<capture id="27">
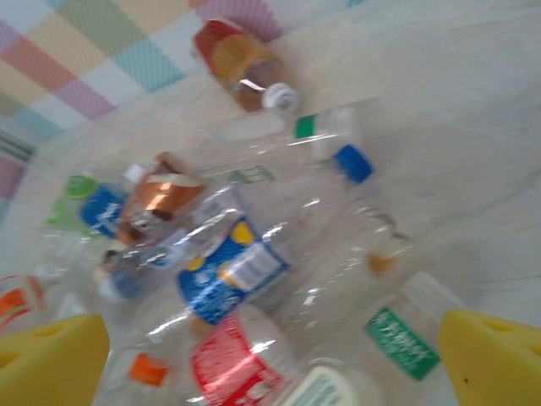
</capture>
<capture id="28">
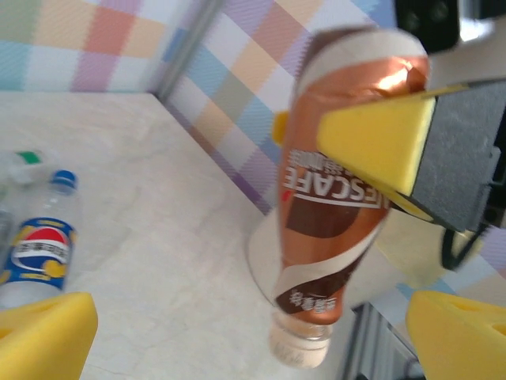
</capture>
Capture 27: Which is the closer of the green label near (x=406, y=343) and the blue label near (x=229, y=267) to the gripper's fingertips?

the green label

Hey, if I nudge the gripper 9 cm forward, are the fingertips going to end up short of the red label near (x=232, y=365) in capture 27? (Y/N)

N

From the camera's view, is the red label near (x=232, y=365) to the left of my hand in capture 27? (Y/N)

Y

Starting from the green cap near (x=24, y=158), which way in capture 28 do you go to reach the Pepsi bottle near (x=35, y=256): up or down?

down

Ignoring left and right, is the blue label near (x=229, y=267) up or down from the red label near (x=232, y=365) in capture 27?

up

